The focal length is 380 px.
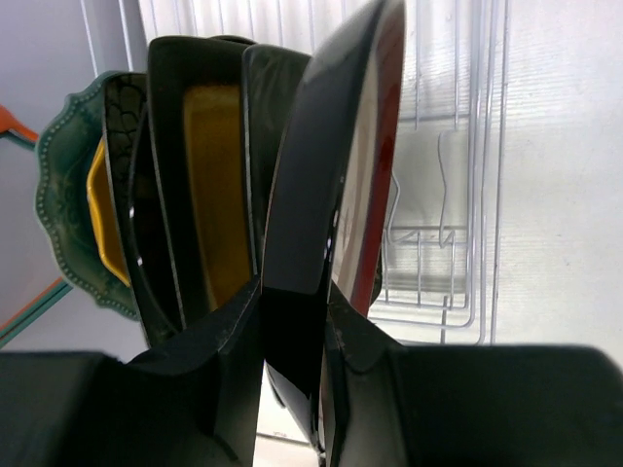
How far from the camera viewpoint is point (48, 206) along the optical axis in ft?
0.81

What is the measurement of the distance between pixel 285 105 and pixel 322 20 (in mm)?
202

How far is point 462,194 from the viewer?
340 mm

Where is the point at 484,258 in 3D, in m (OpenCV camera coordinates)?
(0.162, 0.017, 0.347)

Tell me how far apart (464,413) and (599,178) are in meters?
0.35

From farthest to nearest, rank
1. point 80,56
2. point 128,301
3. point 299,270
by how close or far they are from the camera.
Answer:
point 80,56 → point 128,301 → point 299,270

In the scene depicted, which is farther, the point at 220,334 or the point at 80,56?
the point at 80,56

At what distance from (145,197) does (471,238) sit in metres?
0.28

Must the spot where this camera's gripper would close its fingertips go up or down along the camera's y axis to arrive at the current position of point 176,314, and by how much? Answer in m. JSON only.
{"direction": "down", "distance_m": 0.024}

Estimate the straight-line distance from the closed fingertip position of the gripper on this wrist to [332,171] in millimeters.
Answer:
57

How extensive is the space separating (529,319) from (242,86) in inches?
12.76

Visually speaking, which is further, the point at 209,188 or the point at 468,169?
the point at 468,169

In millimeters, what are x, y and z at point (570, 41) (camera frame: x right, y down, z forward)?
(199, -150, 285)

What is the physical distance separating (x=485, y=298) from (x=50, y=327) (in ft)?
1.34

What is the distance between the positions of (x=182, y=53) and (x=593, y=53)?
295 millimetres

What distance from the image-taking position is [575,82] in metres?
0.29

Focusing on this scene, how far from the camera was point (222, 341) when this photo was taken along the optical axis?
0.08 m

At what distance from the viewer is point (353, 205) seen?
223mm

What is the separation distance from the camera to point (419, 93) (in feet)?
1.09

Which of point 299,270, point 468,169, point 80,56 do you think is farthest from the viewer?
point 80,56

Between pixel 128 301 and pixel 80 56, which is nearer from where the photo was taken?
pixel 128 301

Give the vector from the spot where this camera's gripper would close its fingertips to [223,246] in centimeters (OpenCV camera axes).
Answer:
(-4.6, -1.2, 8.4)

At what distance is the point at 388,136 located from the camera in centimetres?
23.7

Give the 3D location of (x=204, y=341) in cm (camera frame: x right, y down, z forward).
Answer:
(-2.2, 2.2, 8.3)

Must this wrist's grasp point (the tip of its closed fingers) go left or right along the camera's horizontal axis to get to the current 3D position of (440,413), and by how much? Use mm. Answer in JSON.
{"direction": "right", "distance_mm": 16}

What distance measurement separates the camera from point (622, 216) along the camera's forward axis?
0.30 meters

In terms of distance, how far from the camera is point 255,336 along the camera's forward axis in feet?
0.37
